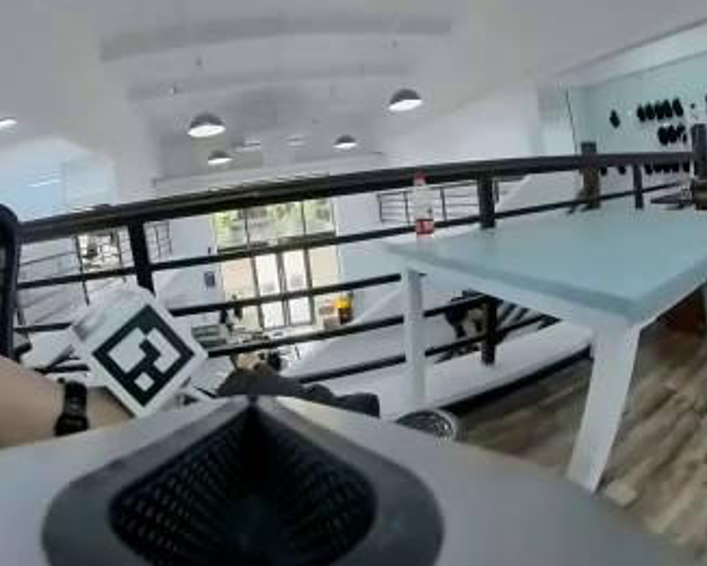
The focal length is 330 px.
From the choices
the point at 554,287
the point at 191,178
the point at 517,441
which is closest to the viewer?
the point at 554,287

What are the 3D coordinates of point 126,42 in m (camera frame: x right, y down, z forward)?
(-2.846, -3.192, 2.915)

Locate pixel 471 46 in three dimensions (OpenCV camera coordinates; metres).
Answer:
(2.061, -3.555, 4.451)

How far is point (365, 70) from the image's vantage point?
531.7cm

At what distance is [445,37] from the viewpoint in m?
4.755

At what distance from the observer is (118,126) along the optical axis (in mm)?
4016

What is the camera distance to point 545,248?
2.743 ft

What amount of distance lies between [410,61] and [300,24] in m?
2.521

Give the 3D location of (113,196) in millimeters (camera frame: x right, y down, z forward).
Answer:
(-3942, -1383, 4363)

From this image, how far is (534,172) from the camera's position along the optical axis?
1462 millimetres

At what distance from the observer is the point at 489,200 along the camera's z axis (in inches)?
54.50

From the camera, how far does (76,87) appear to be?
2685mm

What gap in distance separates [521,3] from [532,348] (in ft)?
14.691

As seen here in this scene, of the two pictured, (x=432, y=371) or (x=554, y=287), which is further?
(x=432, y=371)

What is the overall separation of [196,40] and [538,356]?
4994 mm

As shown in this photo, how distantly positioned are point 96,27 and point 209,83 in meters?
2.198

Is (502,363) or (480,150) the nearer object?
(502,363)

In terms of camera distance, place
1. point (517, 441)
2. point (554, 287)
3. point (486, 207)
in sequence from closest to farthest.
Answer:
point (554, 287) < point (517, 441) < point (486, 207)

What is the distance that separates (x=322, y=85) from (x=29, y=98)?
4786 millimetres

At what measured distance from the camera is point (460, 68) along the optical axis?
4824 mm

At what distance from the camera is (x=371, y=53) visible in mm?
4835

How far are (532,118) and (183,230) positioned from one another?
22.391 feet

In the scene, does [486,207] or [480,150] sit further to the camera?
[480,150]
